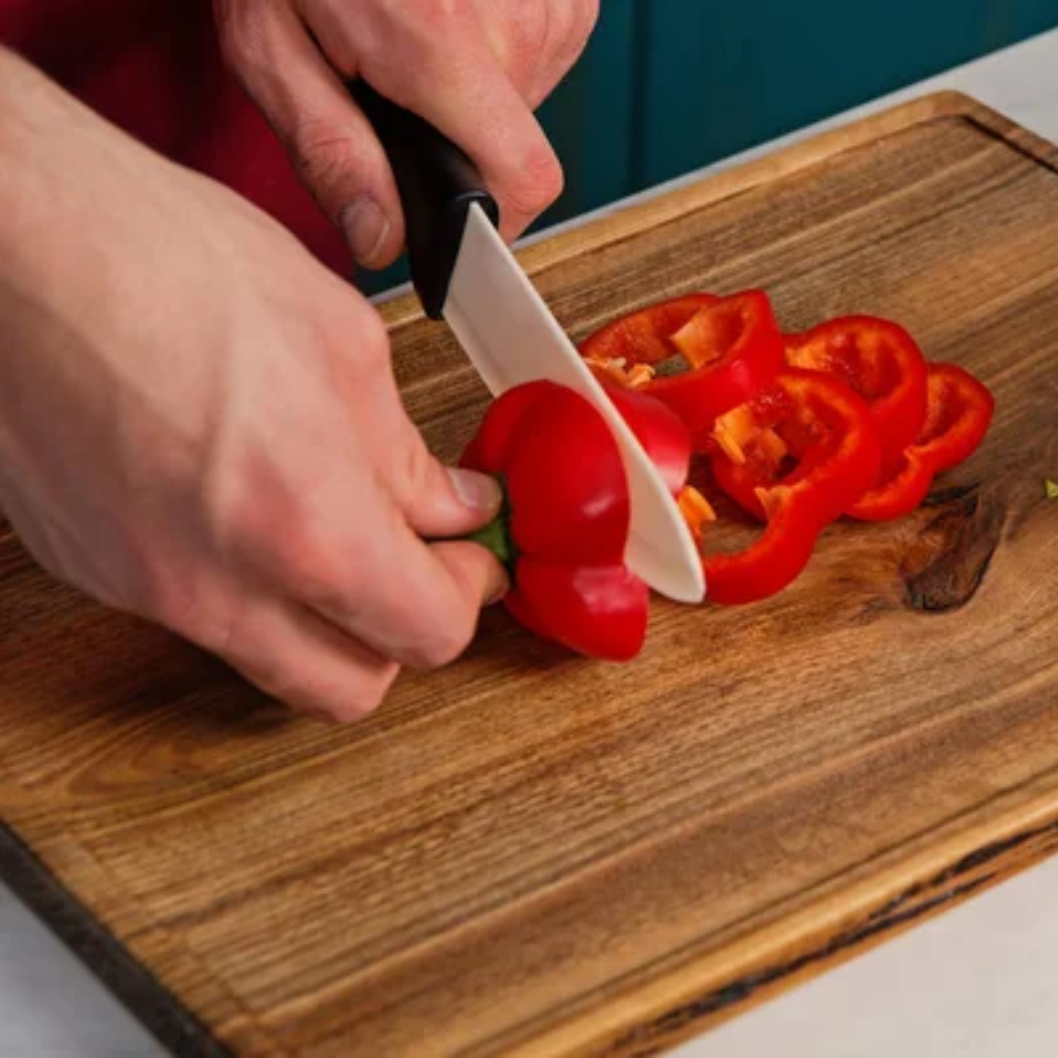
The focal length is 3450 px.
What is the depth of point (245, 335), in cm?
70.1
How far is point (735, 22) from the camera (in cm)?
115.3
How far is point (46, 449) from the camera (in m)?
0.709
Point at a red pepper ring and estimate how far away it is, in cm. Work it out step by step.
Position in the image: (799, 489)
Endpoints: (738, 600), (841, 383)
Span in pixels = sqrt((841 - 738)^2 + (600 - 383)^2) = 240 px
Real span: about 5.8 cm
Distance = focal length * real span / span in pixels = 3450 * 5.8 / 240 = 83.4 cm
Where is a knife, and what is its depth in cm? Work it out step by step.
Position in the image: (515, 322)
Endpoints: (356, 83), (701, 597)
Span in pixels = sqrt((701 - 356)^2 + (597 - 83)^2) = 619 px
Real span: about 14.2 cm
Distance = focal length * real span / span in pixels = 3450 * 14.2 / 619 = 79.1 cm
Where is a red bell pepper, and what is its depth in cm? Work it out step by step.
Position in the image: (571, 510)
Endpoints: (558, 385), (584, 653)
Span in pixels = sqrt((584 - 558)^2 + (653 - 385)^2) = 269 px
Real span: about 6.1 cm
Distance = focal length * real span / span in pixels = 3450 * 6.1 / 269 = 78.2 cm
